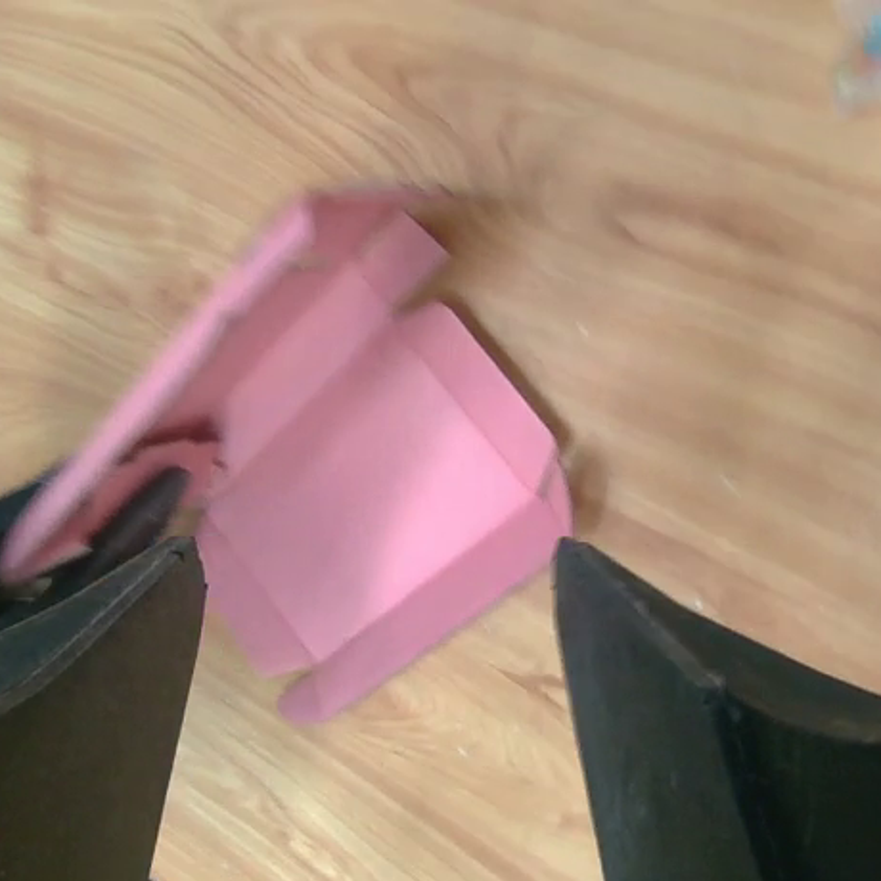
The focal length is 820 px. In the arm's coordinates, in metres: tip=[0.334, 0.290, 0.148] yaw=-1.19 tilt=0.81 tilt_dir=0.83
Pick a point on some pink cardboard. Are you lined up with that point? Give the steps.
Pink cardboard: pixel (357, 439)
Going straight down, the gripper lands at: (539, 444)
Error right in the picture ≈ -0.069 m
Error up in the picture ≈ -0.002 m
Picture right, in the arm's axes = (cos(yaw), sin(yaw)) = (cos(-1.19), sin(-1.19)) = (0.372, -0.928)
Picture up, in the arm's axes = (-sin(yaw), cos(yaw)) = (0.928, 0.372)
Move = error right * picture right + error up * picture up = -0.069 * (0.372, -0.928) + (-0.002) * (0.928, 0.372) = (-0.028, 0.063) m
Goal = tip + move = (0.334, 0.290) + (-0.028, 0.063) = (0.306, 0.353) m
Length of the move = sqrt((-0.028)^2 + 0.063^2) = 0.069 m
Lined up (within 0.02 m)? 0.069 >= 0.02, so no
